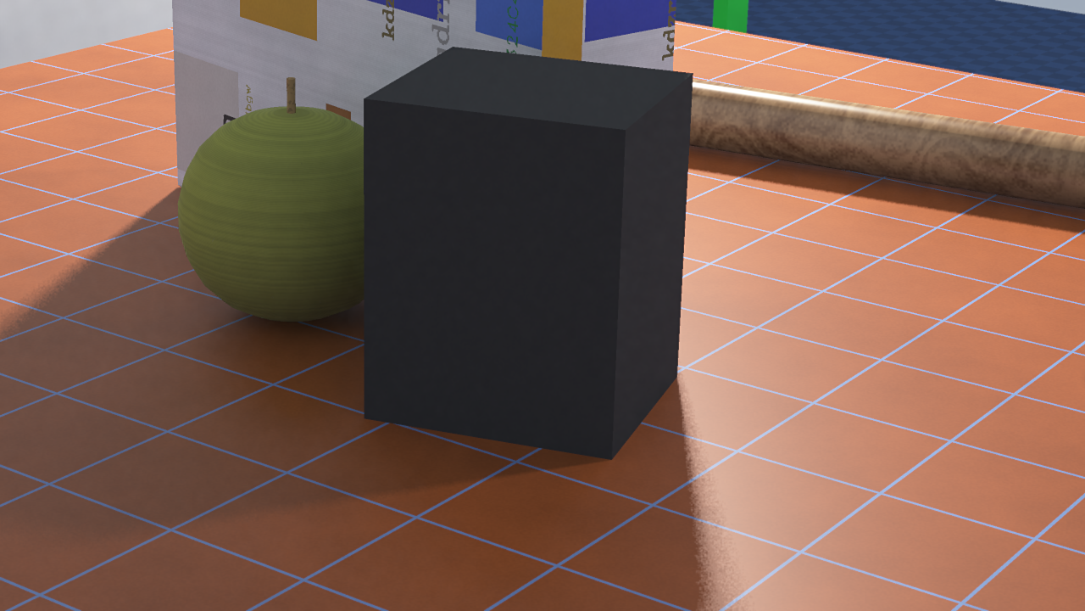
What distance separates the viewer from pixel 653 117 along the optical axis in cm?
55.1

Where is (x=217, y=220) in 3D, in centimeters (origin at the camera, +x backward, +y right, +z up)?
(-61.5, -9.1, 2.4)

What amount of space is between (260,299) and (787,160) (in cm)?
26.1

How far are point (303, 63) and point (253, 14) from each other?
0.029m

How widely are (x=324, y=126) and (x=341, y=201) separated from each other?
26 mm

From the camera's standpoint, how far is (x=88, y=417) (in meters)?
0.575

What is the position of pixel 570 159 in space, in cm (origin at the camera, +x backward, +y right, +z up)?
(-53.5, 0.7, 3.6)

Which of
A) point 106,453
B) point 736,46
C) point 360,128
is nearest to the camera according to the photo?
point 106,453

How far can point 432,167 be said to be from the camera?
54.8 cm

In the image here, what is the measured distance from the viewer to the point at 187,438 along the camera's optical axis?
564mm

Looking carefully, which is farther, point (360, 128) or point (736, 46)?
point (736, 46)

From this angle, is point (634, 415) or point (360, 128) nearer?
point (634, 415)

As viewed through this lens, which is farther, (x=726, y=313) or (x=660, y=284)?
(x=726, y=313)

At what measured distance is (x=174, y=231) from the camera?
0.720 m

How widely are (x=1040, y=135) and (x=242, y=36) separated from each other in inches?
10.98

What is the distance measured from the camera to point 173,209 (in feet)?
2.436

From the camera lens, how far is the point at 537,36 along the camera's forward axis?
60.9 cm

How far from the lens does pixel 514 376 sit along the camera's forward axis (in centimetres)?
56.0

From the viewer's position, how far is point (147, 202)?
0.749 m

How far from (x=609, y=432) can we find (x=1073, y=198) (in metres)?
0.274

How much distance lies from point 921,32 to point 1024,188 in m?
4.579

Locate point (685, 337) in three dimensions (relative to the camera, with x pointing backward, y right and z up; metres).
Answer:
(-0.642, 0.042, -0.009)

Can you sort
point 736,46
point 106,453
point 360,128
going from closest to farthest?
point 106,453
point 360,128
point 736,46
